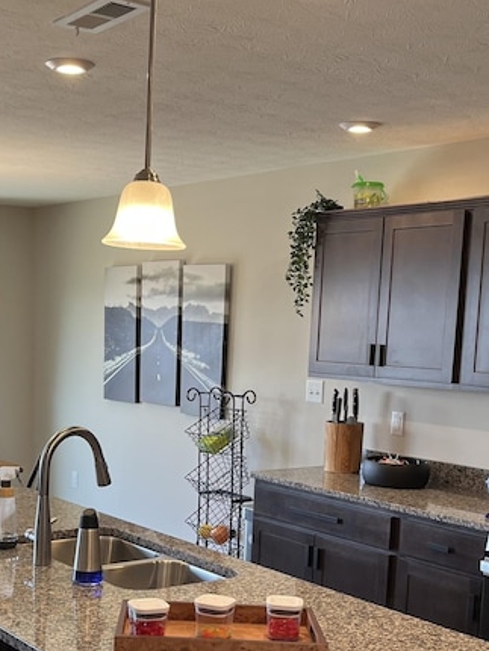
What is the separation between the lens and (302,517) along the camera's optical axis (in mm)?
4413

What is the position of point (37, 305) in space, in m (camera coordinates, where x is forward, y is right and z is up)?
(7.83, -1.73, 0.17)

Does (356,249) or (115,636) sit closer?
(115,636)

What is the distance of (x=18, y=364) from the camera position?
779cm

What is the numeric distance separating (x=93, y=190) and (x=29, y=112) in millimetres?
2433

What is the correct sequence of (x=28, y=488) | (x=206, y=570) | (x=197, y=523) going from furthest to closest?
(x=197, y=523)
(x=28, y=488)
(x=206, y=570)

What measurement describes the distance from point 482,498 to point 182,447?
2420 mm

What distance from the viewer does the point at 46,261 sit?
7718 mm

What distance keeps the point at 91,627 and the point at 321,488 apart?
235cm

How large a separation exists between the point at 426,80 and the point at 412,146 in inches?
49.9

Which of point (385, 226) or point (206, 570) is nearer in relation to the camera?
point (206, 570)

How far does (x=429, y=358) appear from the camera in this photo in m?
4.30

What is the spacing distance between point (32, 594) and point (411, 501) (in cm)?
216

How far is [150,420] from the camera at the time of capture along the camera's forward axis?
6514 mm

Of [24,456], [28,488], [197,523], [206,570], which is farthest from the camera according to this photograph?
[24,456]

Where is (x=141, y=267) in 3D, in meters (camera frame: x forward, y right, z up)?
(6.59, -0.72, 0.40)

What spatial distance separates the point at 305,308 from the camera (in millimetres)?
5398

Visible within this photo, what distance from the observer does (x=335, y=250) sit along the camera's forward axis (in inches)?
188

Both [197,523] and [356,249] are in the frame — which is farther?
[197,523]

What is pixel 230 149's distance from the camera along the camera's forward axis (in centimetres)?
504

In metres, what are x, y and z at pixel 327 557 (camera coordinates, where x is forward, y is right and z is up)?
(4.27, 0.38, -1.06)

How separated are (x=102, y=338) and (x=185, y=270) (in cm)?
119

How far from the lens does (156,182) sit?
2320 mm
